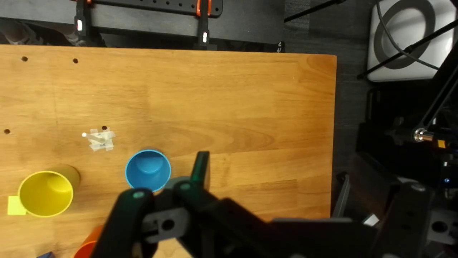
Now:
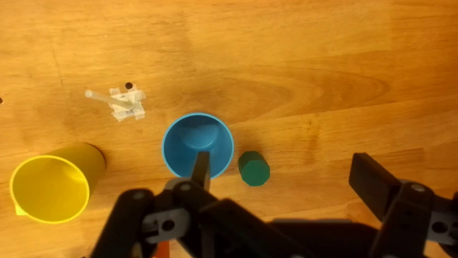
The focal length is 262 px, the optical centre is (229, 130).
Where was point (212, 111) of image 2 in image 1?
[160, 148]
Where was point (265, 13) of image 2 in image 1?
[198, 90]
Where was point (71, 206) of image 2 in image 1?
[55, 207]
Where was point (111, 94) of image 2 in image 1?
[91, 133]
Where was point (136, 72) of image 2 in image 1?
[111, 119]
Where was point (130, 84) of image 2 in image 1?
[105, 127]
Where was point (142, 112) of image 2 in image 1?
[111, 146]
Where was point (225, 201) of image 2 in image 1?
on the gripper
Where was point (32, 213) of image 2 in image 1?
[30, 209]
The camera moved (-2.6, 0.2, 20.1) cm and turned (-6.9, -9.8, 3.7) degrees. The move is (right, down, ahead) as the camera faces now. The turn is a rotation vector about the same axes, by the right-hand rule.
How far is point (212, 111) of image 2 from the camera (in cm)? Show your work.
Same point in image 1: (160, 148)
Lens distortion: small
With the camera's turn undone = (160, 148) rotated by (6.9, 9.8, -3.7) degrees = (207, 119)
Shift in y = 119 − 111 = 8 px, too small to triangulate
Depth by eye ≈ 35.8 cm
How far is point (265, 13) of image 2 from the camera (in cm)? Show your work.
Same point in image 1: (198, 90)
Lens distortion: small
With the camera's turn undone = (198, 90) rotated by (6.9, 9.8, -3.7) degrees = (239, 58)
Shift in y = 58 − 13 = 45 px
Pixels from centre = 58 − 130 = -72 px
Depth = (focal length × move down − pixels from centre × move ahead) ÷ shift = (262 × 0.2 − (-72) × 20.1) ÷ 45 = (52.4 − (-1447.2)) ÷ 45 = 1499.6 ÷ 45 = 33.3 cm
